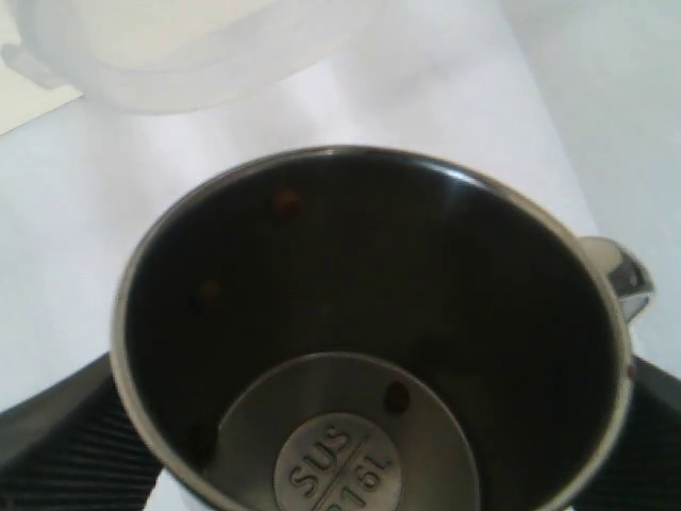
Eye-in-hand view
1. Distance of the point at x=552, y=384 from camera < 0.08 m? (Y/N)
N
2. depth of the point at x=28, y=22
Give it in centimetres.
11.5 cm
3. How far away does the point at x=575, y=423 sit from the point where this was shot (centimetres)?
9.1 cm
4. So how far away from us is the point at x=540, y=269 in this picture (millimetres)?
115 mm
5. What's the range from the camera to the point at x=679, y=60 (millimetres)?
423 mm
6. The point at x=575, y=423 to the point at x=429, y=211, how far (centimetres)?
5.4 cm
